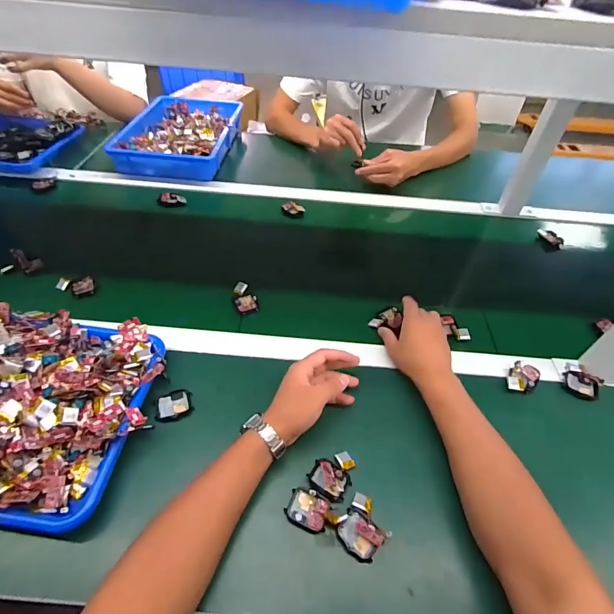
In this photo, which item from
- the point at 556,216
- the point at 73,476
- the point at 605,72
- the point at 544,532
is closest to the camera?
the point at 605,72

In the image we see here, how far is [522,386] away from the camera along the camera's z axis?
53.1 cm

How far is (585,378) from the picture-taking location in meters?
0.544

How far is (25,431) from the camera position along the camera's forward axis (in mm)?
405

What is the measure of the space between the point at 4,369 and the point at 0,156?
2.107 feet

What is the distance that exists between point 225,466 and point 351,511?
0.149 metres

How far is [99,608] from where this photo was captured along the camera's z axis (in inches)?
11.79

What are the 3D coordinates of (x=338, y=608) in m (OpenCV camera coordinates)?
(0.031, 0.296, 0.373)

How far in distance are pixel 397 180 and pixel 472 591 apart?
728mm

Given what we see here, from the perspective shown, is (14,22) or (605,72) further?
(14,22)

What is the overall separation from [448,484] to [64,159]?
3.309 feet

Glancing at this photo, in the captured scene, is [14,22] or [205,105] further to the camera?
[205,105]

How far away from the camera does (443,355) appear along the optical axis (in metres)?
0.519

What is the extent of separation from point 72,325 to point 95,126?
738mm

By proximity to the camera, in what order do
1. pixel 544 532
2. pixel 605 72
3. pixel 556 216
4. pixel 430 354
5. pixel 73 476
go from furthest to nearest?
pixel 556 216 > pixel 430 354 > pixel 73 476 > pixel 544 532 > pixel 605 72

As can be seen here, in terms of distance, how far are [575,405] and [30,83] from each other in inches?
57.98

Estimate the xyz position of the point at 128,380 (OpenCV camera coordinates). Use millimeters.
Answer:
(-227, 93, 483)

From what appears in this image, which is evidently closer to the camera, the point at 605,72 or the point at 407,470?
the point at 605,72

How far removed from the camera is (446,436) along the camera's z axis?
45.3 cm

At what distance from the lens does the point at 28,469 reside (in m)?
0.407

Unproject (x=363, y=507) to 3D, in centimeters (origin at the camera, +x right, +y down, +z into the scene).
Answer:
(6.3, 22.3, 42.3)

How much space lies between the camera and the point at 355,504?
1.399 feet

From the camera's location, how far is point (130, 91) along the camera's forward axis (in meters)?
1.017
